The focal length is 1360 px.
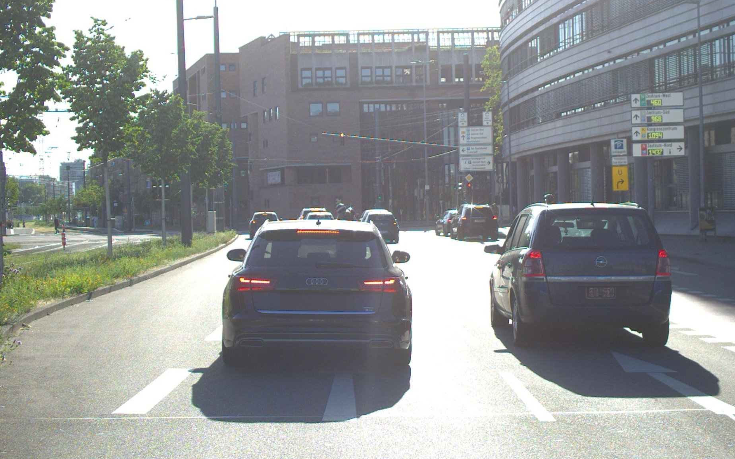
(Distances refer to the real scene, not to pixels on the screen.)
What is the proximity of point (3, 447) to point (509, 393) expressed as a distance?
454 cm

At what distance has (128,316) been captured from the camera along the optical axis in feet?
65.6

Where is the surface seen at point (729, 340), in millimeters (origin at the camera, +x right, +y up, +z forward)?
(4341, -1322, 16312)

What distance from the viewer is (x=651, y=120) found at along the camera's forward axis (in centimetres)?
4674

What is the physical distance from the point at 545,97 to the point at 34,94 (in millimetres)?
53478

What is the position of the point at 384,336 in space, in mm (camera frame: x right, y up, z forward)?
(154, -945, 12074)

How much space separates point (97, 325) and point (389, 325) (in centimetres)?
736

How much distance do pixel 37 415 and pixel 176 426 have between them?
1197 millimetres

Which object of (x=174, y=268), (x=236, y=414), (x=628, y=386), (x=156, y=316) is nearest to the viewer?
(x=236, y=414)

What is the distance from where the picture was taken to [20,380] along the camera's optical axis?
12199 mm

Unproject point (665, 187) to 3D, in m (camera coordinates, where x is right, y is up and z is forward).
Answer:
(12.83, 1.79, 58.48)

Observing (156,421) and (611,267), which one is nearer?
(156,421)

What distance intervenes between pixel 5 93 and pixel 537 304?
39.4ft

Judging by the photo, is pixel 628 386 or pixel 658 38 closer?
pixel 628 386

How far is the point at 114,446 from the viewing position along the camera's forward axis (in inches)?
354

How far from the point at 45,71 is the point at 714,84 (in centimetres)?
3238

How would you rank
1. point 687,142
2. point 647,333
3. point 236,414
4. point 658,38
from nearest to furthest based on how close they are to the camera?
point 236,414 < point 647,333 < point 687,142 < point 658,38

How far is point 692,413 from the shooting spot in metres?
10.5

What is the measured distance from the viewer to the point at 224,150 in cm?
5668

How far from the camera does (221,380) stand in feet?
40.6

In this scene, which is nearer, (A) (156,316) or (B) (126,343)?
(B) (126,343)

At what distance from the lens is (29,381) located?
12162 mm

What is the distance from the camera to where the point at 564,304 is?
47.0 ft
